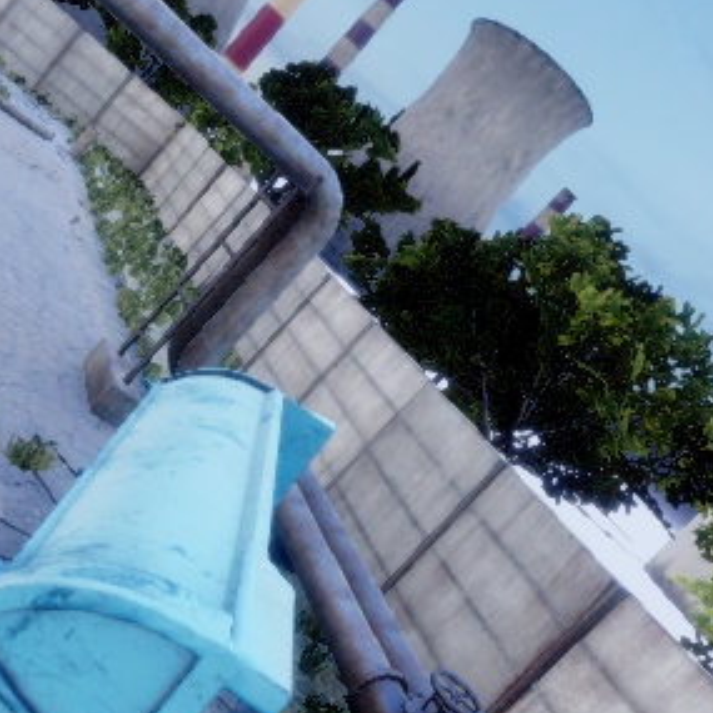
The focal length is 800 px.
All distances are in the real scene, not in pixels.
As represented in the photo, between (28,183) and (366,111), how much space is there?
1425 cm

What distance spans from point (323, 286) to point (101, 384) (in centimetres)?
924

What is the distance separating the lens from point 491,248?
58.1 feet

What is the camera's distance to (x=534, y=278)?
17.3 meters

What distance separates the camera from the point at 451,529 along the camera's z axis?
1388 cm

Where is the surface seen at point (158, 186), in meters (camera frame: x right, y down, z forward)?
(-8.97, -7.72, 34.71)

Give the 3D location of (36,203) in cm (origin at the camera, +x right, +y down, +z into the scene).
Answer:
(-835, -400, 1970)

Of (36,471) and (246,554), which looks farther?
(36,471)

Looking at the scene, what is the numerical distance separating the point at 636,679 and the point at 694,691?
0.70 metres

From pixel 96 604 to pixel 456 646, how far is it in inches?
384

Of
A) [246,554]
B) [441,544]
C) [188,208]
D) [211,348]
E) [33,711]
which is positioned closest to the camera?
[33,711]

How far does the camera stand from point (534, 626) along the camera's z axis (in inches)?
473

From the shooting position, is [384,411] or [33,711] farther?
[384,411]

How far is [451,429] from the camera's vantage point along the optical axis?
1505 cm

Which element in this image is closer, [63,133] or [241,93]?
[241,93]

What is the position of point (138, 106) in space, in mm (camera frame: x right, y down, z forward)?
(-10356, -11892, 36165)

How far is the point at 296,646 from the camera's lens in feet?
37.9

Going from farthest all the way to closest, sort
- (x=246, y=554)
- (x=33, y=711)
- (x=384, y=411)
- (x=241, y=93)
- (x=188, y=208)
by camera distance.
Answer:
(x=188, y=208) → (x=384, y=411) → (x=241, y=93) → (x=246, y=554) → (x=33, y=711)

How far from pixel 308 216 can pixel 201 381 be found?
14.5 feet

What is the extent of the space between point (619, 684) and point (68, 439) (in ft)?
26.1

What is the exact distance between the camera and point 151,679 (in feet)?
13.2

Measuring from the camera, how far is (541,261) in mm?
17809

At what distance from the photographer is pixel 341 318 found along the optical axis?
19.6m
